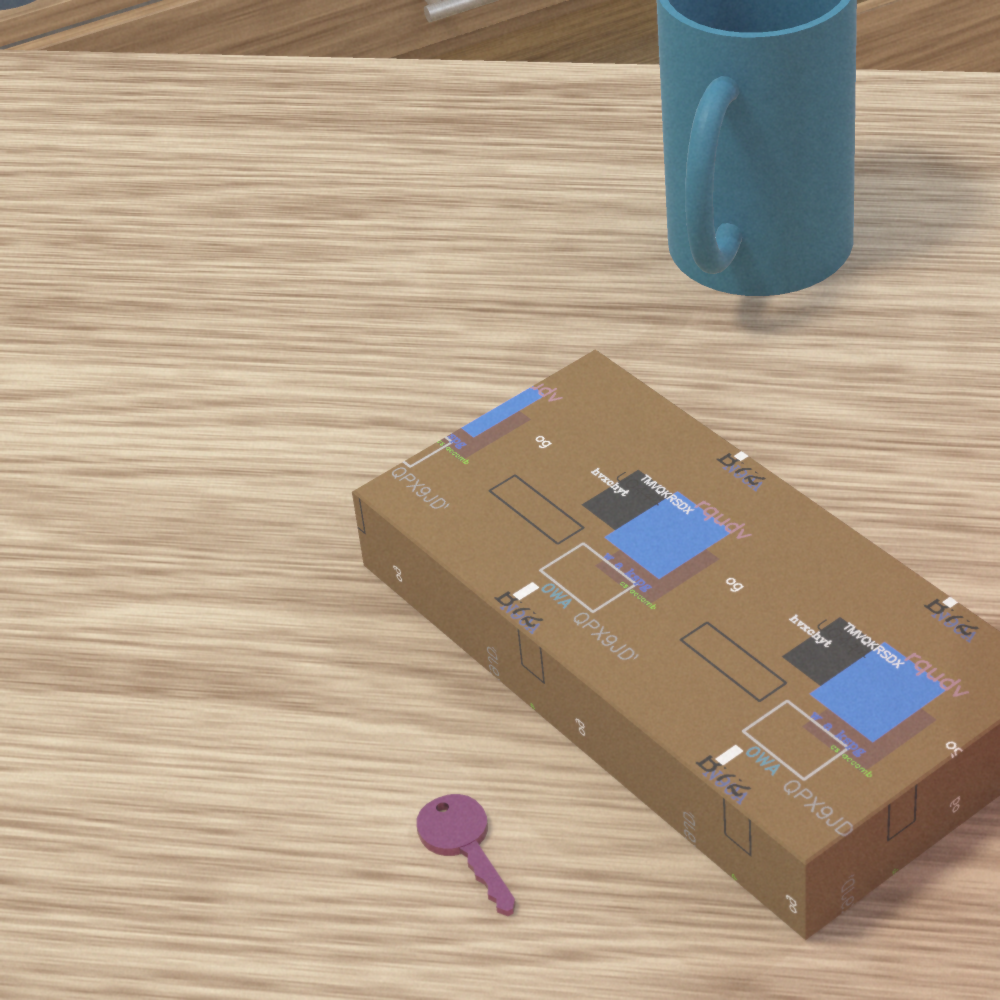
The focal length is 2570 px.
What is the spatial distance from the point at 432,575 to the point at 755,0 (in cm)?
27.5

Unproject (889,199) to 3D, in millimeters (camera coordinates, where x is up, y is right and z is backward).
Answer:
(119, 154, -1015)

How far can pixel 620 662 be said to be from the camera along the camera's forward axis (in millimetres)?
791

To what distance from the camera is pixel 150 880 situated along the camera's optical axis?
788 millimetres

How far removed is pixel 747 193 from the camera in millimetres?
944

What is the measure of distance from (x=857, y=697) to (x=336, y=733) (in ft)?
0.56

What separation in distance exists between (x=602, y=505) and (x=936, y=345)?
0.568 feet

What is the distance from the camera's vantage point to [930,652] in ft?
2.57

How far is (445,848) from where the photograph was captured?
2.571 ft

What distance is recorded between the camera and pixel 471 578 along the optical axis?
2.702 ft

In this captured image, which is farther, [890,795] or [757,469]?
[757,469]

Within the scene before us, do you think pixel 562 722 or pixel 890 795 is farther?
pixel 562 722

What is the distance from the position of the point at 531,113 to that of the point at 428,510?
11.26 inches

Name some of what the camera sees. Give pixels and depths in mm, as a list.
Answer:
- box (699, 633): 797 mm

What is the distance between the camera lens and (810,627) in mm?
795

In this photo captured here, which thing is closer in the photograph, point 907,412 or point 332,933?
point 332,933

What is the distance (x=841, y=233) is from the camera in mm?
975

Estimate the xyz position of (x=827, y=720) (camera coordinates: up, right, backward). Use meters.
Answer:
(-0.066, 0.098, -0.766)
